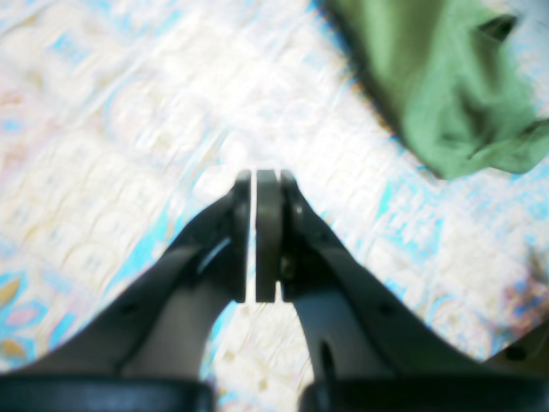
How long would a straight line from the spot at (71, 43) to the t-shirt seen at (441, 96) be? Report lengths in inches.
16.5 in
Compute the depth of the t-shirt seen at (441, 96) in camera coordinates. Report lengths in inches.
16.3 in
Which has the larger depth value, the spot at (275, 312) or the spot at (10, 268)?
the spot at (275, 312)
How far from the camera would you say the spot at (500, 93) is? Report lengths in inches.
18.2 in
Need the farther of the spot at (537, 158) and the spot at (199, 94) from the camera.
the spot at (537, 158)
